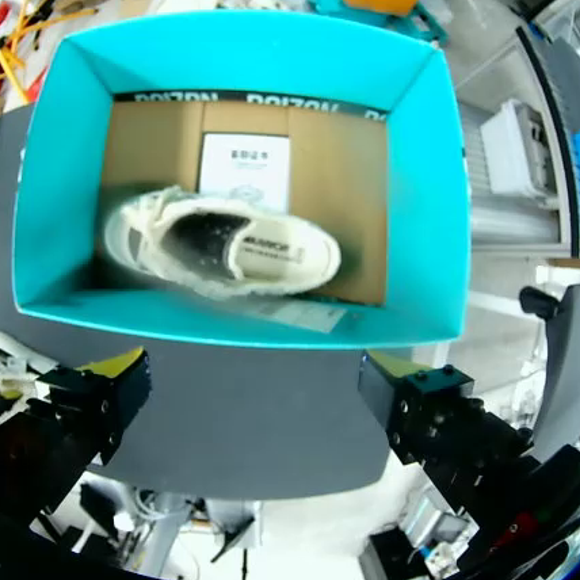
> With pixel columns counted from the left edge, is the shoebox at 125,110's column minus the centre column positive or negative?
negative
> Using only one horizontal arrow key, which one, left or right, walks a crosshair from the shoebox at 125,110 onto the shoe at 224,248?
right
